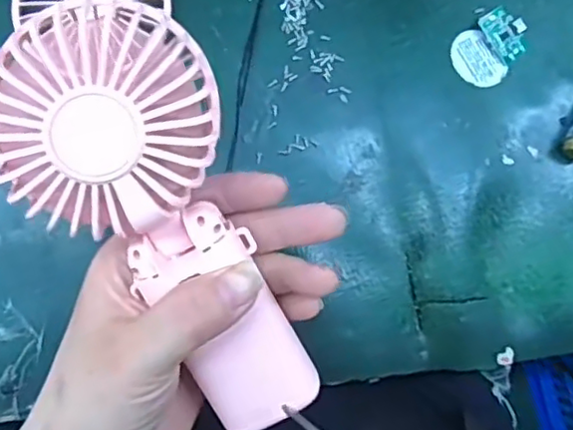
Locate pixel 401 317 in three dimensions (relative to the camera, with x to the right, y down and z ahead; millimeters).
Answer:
(57, 51, 342)

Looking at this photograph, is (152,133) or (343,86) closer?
(152,133)

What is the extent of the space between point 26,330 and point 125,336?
0.356 ft

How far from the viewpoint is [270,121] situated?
34.0cm

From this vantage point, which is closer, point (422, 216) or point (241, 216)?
point (241, 216)

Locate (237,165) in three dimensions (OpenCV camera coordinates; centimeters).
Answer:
(-2.7, -2.8, 33.4)

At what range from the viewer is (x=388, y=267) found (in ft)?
1.125

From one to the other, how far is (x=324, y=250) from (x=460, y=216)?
0.076m

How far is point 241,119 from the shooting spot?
0.337 meters

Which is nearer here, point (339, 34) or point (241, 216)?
point (241, 216)

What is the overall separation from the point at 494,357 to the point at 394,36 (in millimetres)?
178

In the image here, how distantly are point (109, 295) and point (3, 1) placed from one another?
0.191 m

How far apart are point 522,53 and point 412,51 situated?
0.065m

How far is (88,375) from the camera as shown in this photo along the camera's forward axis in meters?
0.234

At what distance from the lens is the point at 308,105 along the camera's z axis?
0.346 meters

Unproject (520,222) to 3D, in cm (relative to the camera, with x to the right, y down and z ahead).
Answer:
(12.5, 0.1, 36.0)

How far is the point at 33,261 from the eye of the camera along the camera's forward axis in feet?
1.030

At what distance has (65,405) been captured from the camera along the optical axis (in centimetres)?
23.7

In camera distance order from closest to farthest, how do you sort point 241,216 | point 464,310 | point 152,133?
point 152,133
point 241,216
point 464,310

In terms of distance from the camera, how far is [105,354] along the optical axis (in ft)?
0.759

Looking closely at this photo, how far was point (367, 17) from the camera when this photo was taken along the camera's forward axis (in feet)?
1.160

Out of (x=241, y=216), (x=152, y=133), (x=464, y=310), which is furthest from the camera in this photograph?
(x=464, y=310)

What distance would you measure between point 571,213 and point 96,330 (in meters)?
0.264
